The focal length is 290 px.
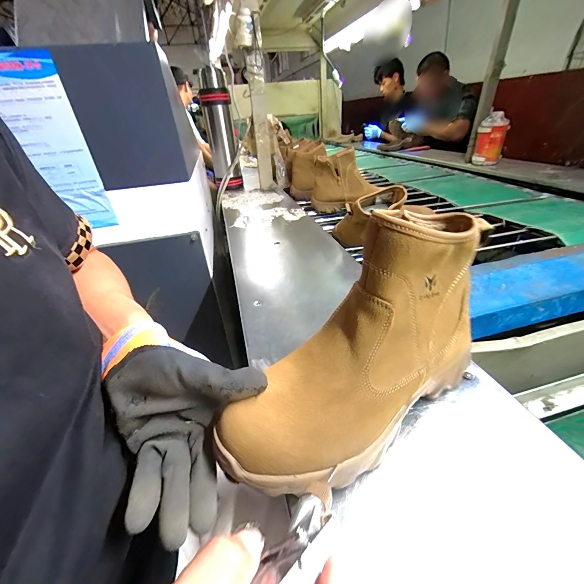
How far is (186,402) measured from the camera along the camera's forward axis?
229 mm

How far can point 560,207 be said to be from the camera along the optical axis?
80.2cm

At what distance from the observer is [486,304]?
42.4 centimetres

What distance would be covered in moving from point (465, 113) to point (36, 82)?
2202 mm

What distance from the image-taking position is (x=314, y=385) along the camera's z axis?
8.92 inches

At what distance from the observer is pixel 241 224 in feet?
2.712

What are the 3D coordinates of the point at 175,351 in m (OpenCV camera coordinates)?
(-0.094, 0.048, 0.231)

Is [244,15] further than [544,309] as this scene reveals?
Yes

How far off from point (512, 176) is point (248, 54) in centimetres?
101.5

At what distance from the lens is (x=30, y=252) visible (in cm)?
19.6

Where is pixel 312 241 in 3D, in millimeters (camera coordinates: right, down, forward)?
(48, -116, 658)

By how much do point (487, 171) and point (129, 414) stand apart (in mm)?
1408

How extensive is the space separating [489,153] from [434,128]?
3.142 feet

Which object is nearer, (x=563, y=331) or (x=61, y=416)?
(x=61, y=416)

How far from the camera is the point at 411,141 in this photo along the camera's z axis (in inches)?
87.02

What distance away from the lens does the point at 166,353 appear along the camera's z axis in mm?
228

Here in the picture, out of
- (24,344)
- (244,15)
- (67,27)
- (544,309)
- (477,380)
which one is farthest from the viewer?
(244,15)

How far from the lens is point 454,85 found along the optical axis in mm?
2210

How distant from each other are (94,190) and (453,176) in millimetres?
1337

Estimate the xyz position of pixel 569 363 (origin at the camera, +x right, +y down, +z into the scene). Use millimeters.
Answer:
(476, 123, 493)

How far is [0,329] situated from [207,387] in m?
0.127

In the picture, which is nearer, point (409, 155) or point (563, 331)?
point (563, 331)

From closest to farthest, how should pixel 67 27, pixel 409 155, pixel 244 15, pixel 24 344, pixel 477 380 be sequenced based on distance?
pixel 24 344
pixel 477 380
pixel 67 27
pixel 244 15
pixel 409 155
